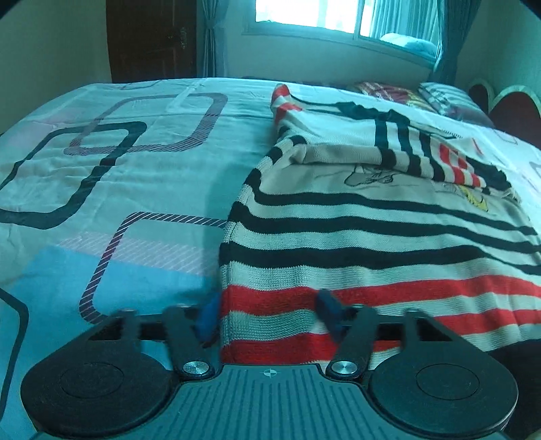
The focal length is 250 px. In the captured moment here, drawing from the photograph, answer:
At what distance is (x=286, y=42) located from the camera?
1472 millimetres

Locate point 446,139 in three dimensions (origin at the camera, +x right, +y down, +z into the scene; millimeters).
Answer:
(355, -195, 388)

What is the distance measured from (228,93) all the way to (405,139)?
36.0 centimetres

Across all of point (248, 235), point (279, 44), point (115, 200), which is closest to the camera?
point (248, 235)

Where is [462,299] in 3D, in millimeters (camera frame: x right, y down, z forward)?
(157, 52, 157)

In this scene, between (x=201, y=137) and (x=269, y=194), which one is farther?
(x=201, y=137)

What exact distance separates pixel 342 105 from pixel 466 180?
0.270 metres

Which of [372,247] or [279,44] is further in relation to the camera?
[279,44]

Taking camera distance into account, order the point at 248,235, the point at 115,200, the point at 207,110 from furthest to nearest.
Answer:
1. the point at 207,110
2. the point at 115,200
3. the point at 248,235

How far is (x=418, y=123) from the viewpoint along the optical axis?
430 mm

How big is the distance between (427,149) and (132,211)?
1.298 feet

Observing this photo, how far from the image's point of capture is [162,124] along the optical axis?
1.146 feet

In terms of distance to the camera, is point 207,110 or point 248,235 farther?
point 207,110

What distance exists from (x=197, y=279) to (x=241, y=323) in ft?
0.163

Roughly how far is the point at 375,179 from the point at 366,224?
0.269ft

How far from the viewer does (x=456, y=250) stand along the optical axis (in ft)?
0.622

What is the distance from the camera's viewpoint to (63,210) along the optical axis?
8.01 inches

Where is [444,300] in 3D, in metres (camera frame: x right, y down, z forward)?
(0.135, 0.050, 0.157)

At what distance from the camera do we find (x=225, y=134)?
0.327m

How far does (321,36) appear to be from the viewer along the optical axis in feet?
4.735

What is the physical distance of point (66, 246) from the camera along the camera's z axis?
171mm

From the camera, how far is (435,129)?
1.408 feet

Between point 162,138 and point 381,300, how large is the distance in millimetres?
333
